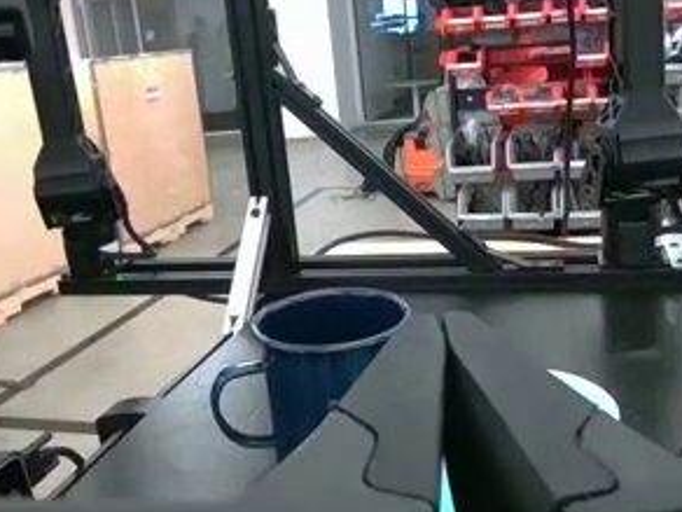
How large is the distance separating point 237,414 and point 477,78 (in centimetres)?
181.5

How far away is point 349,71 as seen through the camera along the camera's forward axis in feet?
15.803

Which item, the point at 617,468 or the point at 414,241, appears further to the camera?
the point at 414,241

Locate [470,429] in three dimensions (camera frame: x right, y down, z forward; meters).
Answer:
(0.014, 0.019, 0.084)

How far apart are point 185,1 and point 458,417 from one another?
4897 millimetres

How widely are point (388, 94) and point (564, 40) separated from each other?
285.8 cm

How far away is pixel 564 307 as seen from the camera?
668mm

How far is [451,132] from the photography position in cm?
223.7

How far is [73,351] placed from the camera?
304.8cm

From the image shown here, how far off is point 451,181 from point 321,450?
7.297 feet

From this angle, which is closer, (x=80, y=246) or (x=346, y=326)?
(x=346, y=326)

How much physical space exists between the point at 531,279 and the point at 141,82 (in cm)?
315.5

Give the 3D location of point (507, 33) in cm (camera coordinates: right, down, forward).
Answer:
(47.5, -63.0, 208.6)

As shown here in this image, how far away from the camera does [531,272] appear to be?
71.9cm

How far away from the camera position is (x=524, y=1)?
2.036 meters

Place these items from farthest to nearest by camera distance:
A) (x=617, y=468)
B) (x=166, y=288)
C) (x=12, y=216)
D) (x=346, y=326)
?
(x=12, y=216) → (x=166, y=288) → (x=346, y=326) → (x=617, y=468)

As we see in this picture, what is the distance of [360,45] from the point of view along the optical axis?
4792mm

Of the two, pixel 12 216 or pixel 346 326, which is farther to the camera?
pixel 12 216

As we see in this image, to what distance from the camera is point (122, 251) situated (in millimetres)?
885

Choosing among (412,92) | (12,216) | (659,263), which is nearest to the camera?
(659,263)

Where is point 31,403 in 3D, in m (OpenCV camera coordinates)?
(-1.048, 0.496, 2.613)

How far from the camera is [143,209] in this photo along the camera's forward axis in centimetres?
358.3

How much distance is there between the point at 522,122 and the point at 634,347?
1634 millimetres
